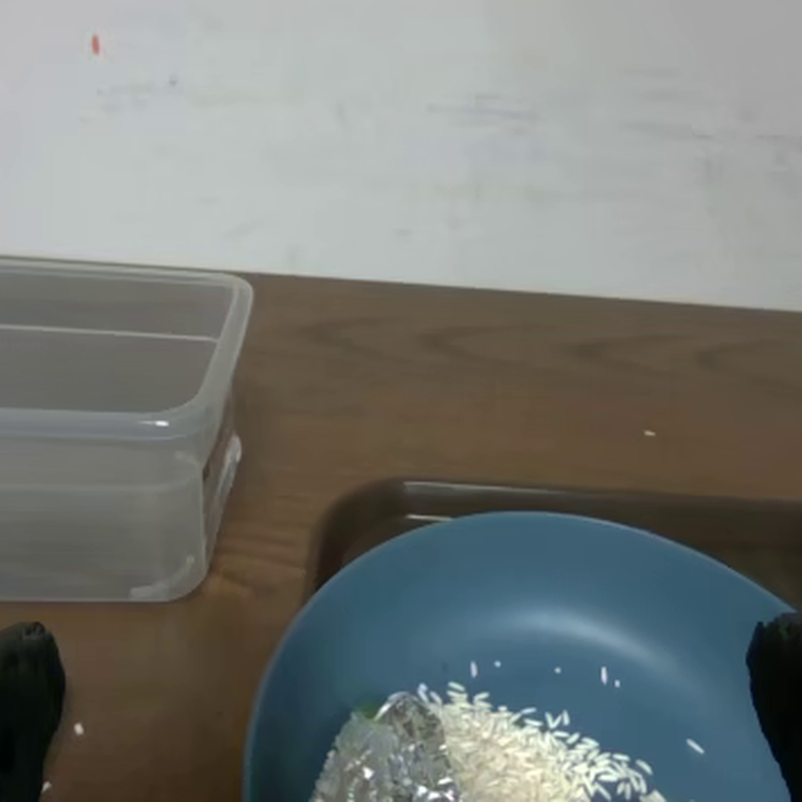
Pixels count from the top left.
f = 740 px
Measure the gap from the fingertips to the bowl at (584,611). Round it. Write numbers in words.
nine inches
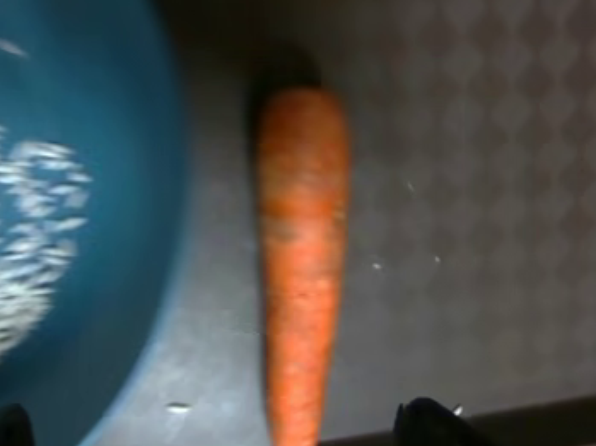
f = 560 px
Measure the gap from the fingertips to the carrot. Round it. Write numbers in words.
three inches
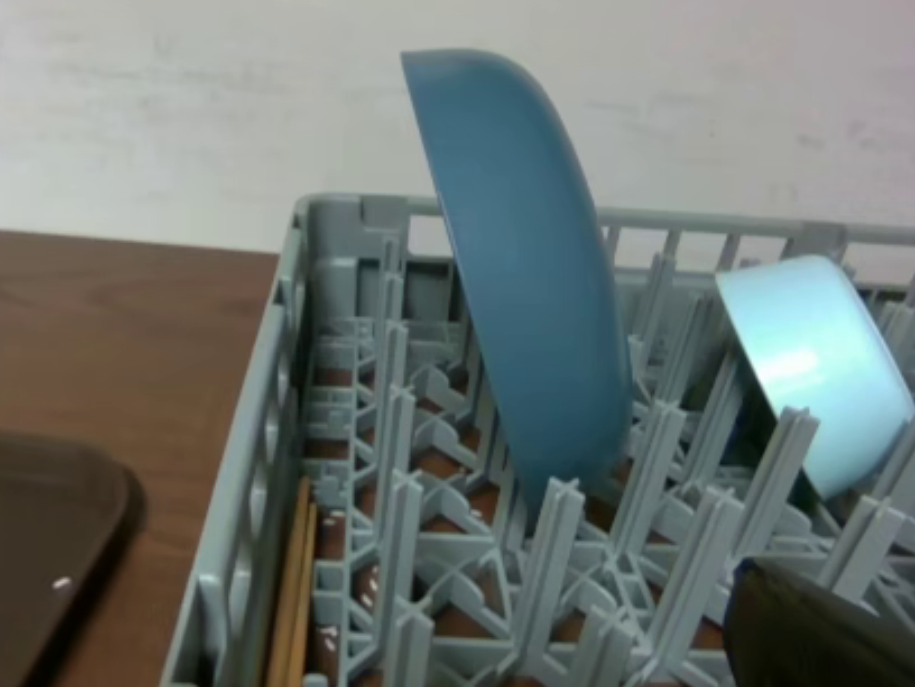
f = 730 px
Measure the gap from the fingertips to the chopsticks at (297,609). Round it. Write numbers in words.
seven inches
